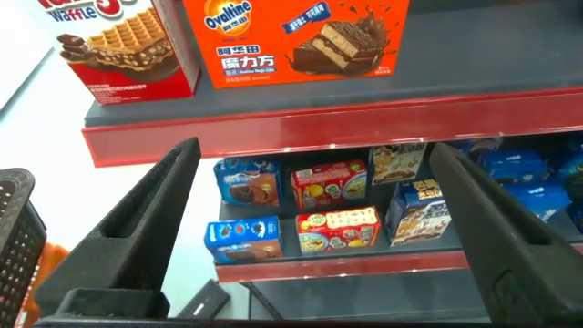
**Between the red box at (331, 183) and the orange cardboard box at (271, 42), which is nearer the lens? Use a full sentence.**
Weighing the orange cardboard box at (271, 42) against the red box at (331, 183) for camera distance, the nearer is the orange cardboard box.

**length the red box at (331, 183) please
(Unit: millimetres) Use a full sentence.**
The estimated length of the red box at (331, 183) is 145 mm.

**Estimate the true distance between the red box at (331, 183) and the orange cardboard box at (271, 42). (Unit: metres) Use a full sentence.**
Taking depth into account, the red box at (331, 183) and the orange cardboard box at (271, 42) are 0.379 m apart.

